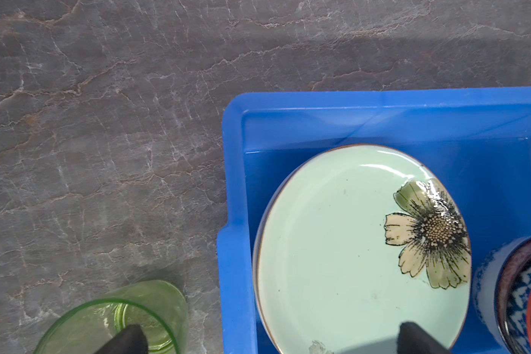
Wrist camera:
If every pixel's x were replaced by width minus x, which side would the blue plastic bin near [522, 150] land on, right or left?
Answer:
left
In a per-half count of items, which half's total, left or right, does the blue plastic bin near [522, 150] not add to?
Answer:
left
